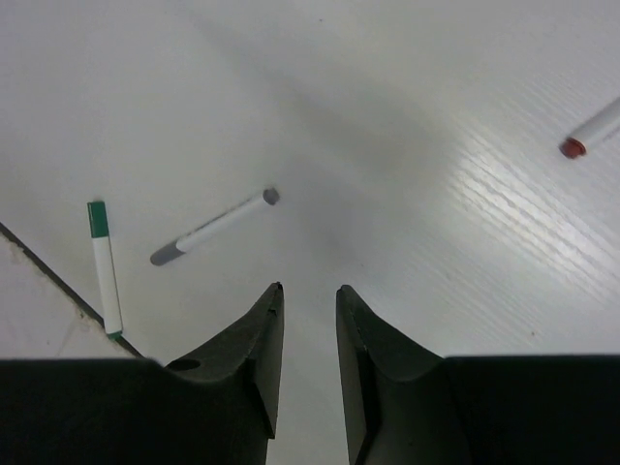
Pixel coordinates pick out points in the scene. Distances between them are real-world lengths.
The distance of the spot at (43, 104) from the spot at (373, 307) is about 12.6 inches.
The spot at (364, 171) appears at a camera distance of 10.0 inches.
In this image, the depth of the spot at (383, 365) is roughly 2.8 inches.
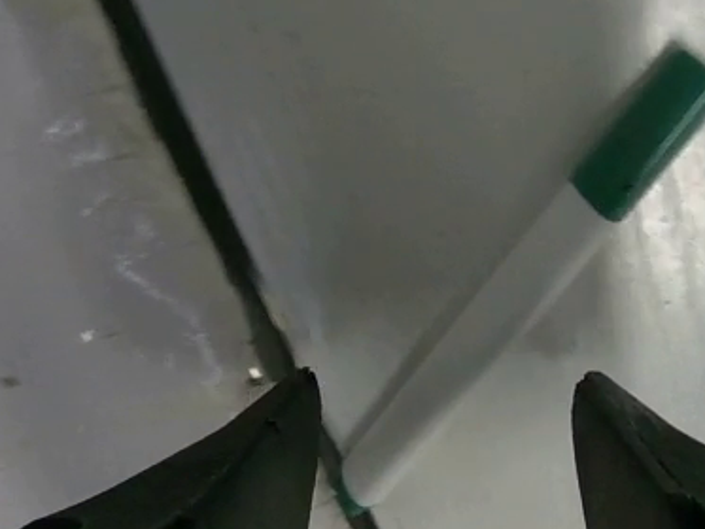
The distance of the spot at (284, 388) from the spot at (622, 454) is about 2.4 inches.
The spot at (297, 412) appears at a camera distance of 5.1 inches.
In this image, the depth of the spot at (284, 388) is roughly 5.3 inches.
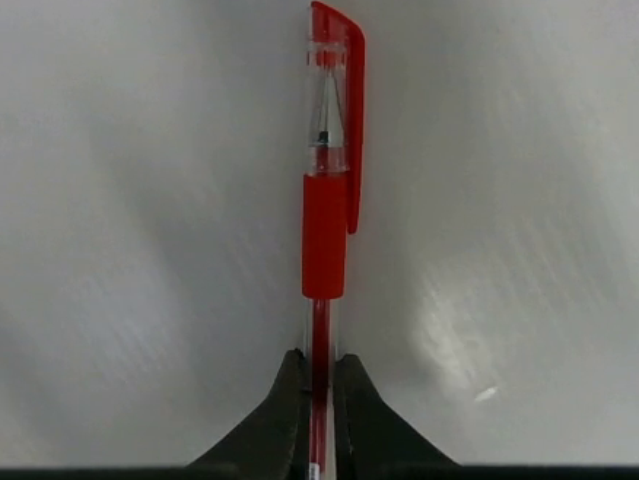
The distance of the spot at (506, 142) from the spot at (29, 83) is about 4.3 inches.
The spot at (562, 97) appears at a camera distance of 5.2 inches.
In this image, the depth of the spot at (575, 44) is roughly 5.1 inches.
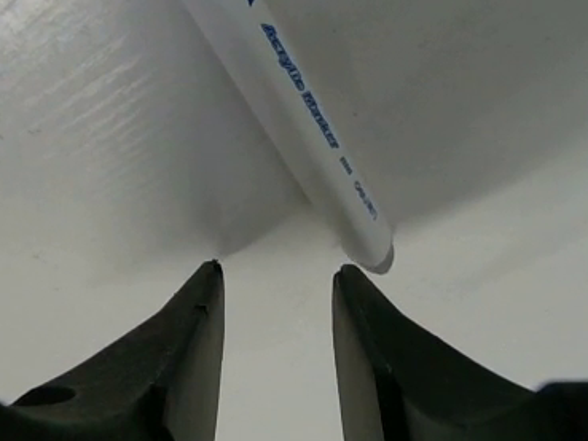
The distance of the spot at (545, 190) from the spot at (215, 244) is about 3.3 inches.
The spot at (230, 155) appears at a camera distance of 5.3 inches.
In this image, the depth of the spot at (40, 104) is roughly 4.8 inches.
